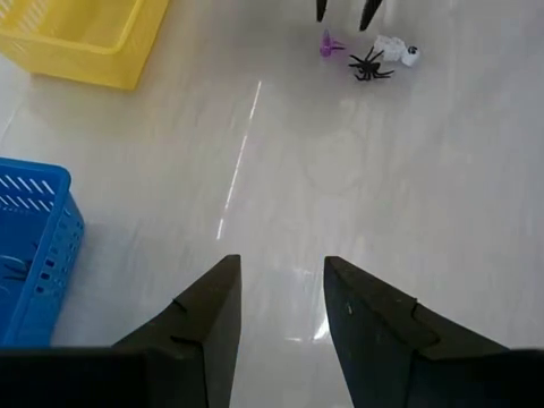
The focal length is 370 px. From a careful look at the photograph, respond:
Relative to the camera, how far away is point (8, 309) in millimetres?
212

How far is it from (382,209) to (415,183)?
0.032 meters

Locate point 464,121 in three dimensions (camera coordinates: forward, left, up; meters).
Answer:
(0.279, -0.141, 0.061)

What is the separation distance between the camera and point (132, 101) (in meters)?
0.269

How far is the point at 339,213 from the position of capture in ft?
0.817

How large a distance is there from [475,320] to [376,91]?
6.77 inches

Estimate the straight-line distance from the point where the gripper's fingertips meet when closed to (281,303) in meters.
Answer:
0.125

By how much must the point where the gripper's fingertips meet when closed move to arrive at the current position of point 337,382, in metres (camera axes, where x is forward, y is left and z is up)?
(0.104, -0.034, -0.084)

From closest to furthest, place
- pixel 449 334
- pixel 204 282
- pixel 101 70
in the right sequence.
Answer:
pixel 449 334 < pixel 204 282 < pixel 101 70

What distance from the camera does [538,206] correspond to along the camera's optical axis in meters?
0.259

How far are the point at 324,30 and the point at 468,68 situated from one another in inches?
4.60

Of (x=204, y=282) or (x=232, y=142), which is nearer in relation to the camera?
(x=204, y=282)

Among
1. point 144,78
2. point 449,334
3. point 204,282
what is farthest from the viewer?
point 144,78

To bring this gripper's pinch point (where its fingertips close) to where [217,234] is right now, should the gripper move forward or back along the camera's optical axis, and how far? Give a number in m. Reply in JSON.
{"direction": "forward", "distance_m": 0.130}

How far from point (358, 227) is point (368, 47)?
151 mm

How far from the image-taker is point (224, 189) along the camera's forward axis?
250 millimetres

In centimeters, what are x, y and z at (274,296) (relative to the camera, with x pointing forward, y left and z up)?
(22.8, -0.1, -5.7)

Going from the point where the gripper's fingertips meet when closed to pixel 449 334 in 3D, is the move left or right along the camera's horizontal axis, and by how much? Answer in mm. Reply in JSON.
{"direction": "right", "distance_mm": 27}

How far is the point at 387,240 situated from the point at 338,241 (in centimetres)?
3.2

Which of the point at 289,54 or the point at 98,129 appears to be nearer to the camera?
the point at 98,129

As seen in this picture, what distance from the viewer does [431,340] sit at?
0.062 m

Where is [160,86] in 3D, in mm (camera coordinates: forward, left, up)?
(275, 85, 90)

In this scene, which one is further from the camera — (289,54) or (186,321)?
(289,54)

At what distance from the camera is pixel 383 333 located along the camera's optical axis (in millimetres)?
70

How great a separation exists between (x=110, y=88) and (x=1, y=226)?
0.405 ft

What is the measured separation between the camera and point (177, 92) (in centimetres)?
27.4

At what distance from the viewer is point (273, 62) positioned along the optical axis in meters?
0.288
